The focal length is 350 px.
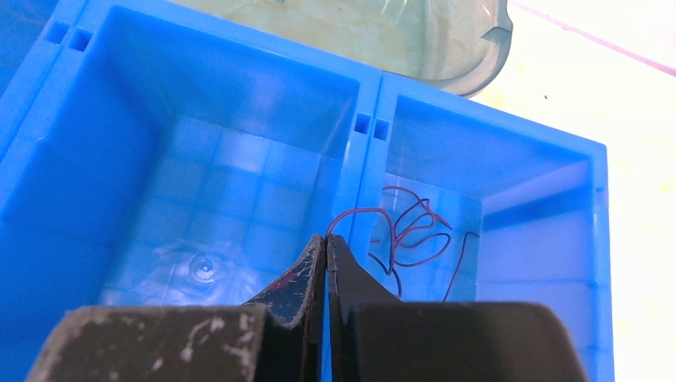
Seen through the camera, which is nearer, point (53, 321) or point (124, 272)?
point (53, 321)

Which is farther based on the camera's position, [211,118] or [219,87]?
[211,118]

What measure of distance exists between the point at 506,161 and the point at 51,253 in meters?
0.279

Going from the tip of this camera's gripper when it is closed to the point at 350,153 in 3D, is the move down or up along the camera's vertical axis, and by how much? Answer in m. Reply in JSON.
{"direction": "up", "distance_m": 0.041}

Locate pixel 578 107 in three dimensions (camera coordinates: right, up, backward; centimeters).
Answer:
(26.4, 9.5, -37.4)

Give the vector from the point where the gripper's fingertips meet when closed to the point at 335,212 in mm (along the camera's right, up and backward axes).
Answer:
(2, 11, -18)

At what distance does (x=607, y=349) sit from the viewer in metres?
0.179

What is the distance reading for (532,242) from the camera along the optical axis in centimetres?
23.7

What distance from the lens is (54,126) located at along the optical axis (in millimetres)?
155

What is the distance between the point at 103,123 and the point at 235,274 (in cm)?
13.0

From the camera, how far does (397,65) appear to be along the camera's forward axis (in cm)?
33.6

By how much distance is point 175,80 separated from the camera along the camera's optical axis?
0.748ft

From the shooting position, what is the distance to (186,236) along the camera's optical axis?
0.253 m

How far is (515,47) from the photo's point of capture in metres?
0.378

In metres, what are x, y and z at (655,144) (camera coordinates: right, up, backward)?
(0.359, 0.056, -0.386)

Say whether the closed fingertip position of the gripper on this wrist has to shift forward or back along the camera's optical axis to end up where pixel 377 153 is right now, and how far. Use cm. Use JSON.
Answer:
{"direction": "forward", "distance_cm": 3.2}

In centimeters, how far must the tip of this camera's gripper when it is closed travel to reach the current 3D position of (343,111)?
9.8

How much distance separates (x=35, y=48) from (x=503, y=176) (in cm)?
29.0

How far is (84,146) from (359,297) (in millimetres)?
181

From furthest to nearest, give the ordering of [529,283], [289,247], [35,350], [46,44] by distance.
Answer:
[289,247] > [529,283] > [35,350] > [46,44]

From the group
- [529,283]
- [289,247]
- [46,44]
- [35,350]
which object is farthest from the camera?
[289,247]

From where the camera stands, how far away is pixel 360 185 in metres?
0.174

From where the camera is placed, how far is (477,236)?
299mm

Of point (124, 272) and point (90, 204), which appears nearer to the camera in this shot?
point (90, 204)

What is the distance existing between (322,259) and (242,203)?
16.6 cm

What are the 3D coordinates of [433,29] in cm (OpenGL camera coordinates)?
(9.8, 16.9, -35.2)

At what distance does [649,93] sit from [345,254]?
1.600 ft
